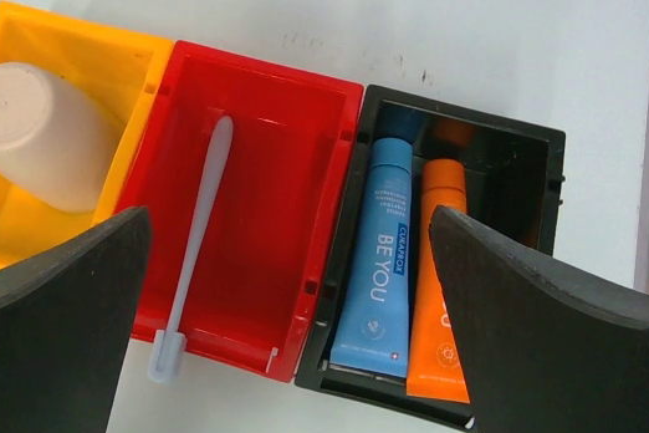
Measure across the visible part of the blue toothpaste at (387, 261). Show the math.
True size ≈ 14.7 cm
Endpoints: (367, 370), (410, 144)
Apparent size = √((410 - 367)² + (370 - 144)²) = 230 px
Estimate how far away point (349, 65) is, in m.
0.382
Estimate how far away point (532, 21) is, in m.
0.392
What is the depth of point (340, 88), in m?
0.292
